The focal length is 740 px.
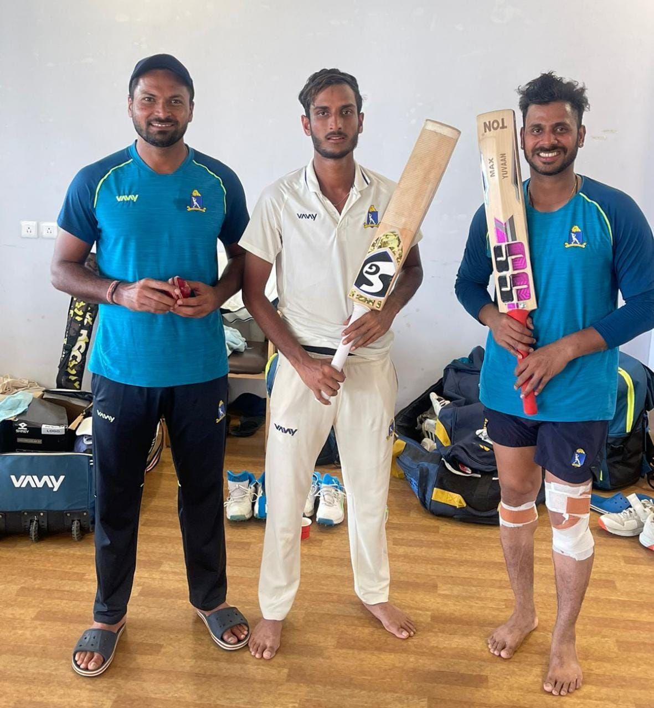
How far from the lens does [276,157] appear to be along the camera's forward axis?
12.2ft

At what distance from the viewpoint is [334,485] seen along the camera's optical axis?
315 cm

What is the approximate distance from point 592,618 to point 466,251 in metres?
1.25

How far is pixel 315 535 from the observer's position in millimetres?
2896

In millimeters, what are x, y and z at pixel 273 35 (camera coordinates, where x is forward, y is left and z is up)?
(3578, 259, 1539)

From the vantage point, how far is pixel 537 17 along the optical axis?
345 cm

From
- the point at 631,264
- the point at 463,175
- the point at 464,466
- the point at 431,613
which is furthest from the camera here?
the point at 463,175

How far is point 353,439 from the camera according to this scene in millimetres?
2084

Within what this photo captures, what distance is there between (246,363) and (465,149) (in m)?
1.49

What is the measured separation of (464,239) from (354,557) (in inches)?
78.2

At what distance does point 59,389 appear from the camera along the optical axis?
3.65 m

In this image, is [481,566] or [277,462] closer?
[277,462]

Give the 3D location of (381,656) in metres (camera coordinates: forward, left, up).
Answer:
(2.14, -0.16, -0.88)

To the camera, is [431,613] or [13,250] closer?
[431,613]

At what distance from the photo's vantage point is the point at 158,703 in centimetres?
193

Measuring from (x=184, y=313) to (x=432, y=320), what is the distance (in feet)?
7.22

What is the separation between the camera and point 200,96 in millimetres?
3672

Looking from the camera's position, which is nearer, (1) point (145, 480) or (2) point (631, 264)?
(2) point (631, 264)

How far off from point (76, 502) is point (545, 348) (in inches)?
71.2

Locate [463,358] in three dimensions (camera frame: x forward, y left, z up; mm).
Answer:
(3834, -705, -21)

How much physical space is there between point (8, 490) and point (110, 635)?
0.87 meters

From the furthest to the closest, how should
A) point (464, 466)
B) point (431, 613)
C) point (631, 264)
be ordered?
point (464, 466)
point (431, 613)
point (631, 264)

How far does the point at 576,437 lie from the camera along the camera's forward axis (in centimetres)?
191
